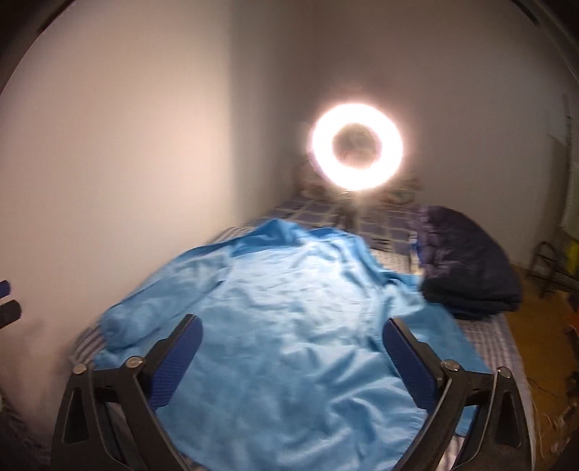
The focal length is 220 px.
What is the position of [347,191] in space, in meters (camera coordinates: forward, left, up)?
(0.758, -0.209, 0.199)

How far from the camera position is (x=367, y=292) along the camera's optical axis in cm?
50.6

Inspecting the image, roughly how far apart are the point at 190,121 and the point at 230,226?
467 millimetres

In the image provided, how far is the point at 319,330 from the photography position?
408 mm

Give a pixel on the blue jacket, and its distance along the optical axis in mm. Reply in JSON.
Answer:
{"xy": [290, 326], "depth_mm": 420}

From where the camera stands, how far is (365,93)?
126.1 centimetres

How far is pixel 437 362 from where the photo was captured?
66mm

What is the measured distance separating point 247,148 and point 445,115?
1417 millimetres

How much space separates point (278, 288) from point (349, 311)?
17.7cm

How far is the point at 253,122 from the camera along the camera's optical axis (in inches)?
36.39

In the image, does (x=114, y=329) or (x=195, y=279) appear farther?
(x=195, y=279)

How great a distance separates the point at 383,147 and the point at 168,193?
2.325ft

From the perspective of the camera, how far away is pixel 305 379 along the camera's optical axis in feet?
1.02

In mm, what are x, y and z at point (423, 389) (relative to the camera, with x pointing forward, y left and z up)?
(64, -54, -57)

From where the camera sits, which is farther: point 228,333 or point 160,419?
point 228,333

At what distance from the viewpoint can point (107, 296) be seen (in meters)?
0.44

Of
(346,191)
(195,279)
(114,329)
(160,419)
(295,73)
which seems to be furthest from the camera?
(295,73)

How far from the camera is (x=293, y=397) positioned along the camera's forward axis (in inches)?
11.07
